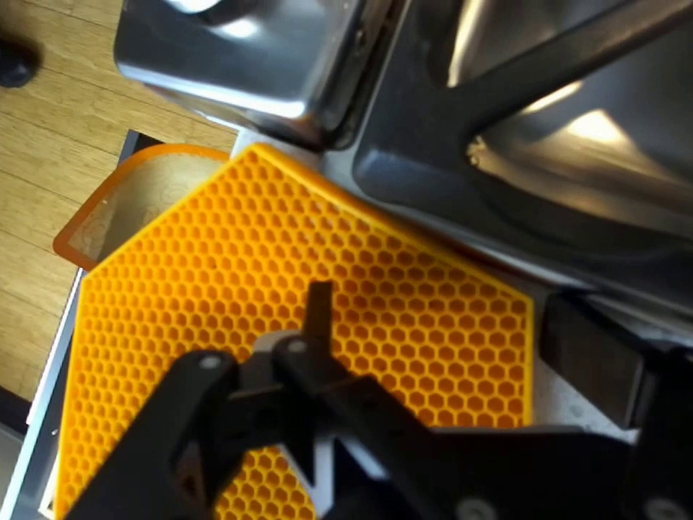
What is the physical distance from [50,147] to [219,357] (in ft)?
4.36

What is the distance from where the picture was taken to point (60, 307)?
4.027ft

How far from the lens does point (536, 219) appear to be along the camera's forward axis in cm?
13.1

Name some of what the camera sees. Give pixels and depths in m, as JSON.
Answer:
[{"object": "orange coaster", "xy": [221, 238], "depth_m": 0.176}]

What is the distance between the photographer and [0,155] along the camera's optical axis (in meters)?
1.26

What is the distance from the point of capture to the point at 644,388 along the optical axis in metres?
0.10

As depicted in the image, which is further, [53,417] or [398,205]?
[53,417]

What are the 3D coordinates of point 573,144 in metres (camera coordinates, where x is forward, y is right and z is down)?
(0.189, 0.081, -0.041)

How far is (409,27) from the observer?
13.6 cm

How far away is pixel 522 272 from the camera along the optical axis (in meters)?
0.15

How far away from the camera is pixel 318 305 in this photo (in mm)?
150

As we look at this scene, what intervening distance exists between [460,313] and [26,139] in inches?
54.25

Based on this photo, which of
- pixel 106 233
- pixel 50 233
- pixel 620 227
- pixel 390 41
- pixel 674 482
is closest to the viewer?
pixel 674 482

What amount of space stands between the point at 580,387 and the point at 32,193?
4.521ft

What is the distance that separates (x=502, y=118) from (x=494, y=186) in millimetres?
17

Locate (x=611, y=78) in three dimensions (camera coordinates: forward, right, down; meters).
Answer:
(0.187, 0.093, -0.064)

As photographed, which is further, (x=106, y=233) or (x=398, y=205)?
(x=106, y=233)

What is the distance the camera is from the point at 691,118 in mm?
182
